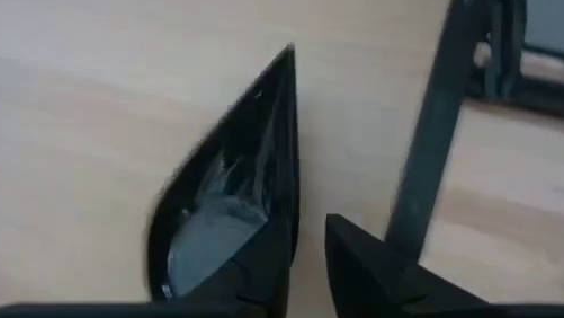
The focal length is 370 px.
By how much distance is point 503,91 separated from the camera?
0.869 feet

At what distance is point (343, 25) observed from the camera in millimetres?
141

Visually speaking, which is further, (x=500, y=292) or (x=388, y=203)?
(x=500, y=292)

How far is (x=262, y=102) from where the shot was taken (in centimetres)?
10.8

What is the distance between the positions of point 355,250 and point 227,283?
0.098 feet

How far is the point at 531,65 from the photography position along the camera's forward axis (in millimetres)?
270

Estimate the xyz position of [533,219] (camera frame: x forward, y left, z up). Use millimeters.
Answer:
(260, -176, -42)

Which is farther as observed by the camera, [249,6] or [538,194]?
[538,194]

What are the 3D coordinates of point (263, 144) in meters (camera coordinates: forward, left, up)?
(0.106, 0.005, 0.004)

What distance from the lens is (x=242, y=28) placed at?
0.487 feet

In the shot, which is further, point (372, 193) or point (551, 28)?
point (551, 28)

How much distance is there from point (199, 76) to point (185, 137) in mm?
25

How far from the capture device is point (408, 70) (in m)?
0.134

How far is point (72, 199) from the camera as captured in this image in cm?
14.8

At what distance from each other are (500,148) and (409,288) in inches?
9.91

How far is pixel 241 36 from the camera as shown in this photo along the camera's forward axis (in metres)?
0.148

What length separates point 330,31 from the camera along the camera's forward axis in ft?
0.465

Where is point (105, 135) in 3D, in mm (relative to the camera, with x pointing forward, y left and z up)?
(150, 73, 10)

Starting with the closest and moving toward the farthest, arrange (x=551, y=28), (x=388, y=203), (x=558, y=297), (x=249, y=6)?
(x=388, y=203)
(x=249, y=6)
(x=558, y=297)
(x=551, y=28)

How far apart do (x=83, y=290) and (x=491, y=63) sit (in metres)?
0.279

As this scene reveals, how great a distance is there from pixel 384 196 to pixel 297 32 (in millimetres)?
71

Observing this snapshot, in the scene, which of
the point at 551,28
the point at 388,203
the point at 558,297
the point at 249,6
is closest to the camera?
the point at 388,203
